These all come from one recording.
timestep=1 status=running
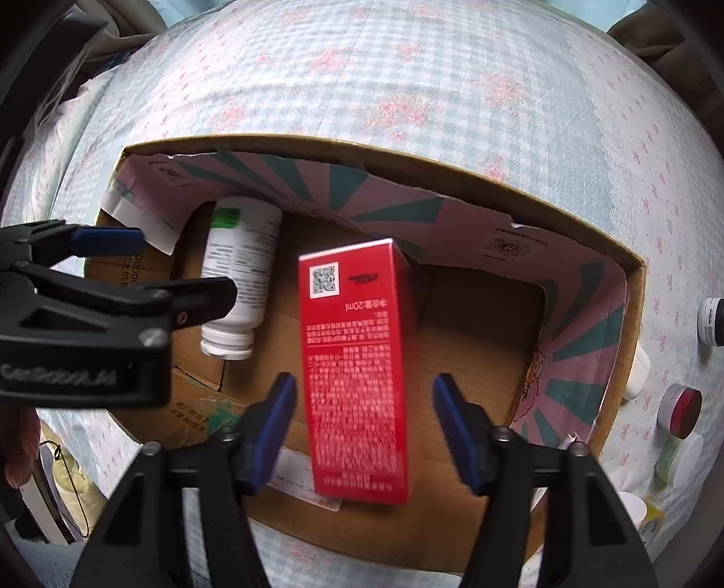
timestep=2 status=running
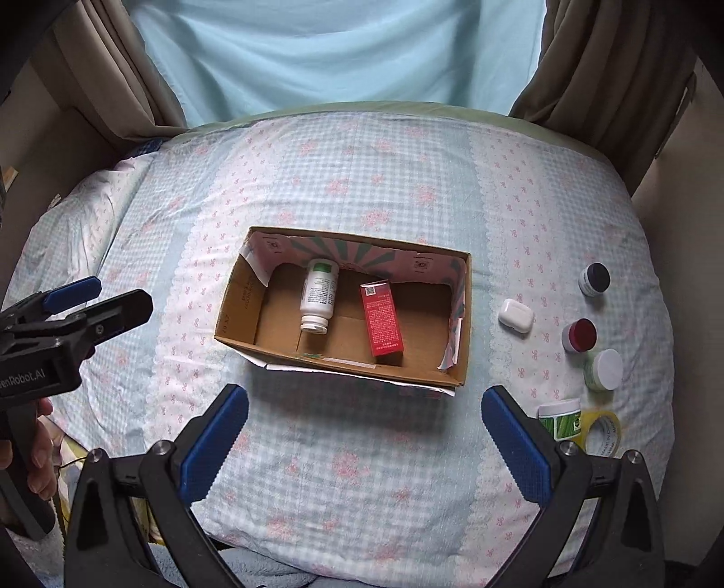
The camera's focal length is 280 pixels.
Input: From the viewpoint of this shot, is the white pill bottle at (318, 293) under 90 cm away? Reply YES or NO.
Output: YES
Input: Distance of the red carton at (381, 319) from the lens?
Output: 37 cm
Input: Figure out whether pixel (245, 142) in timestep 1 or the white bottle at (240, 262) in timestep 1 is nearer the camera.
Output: Pixel (245, 142) in timestep 1
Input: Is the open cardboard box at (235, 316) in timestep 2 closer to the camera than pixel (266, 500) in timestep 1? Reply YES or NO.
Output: NO
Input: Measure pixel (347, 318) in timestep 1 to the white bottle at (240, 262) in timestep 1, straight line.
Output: 8 cm
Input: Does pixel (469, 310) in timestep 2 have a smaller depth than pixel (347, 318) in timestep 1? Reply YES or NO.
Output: NO
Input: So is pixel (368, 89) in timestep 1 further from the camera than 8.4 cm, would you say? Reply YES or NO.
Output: YES
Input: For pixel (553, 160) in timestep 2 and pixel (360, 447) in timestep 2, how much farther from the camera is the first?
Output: 11 cm
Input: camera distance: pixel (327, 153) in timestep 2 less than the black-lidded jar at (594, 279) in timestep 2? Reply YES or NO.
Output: NO
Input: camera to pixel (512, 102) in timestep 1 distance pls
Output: 16 cm
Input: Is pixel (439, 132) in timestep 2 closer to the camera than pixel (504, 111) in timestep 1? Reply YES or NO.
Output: NO
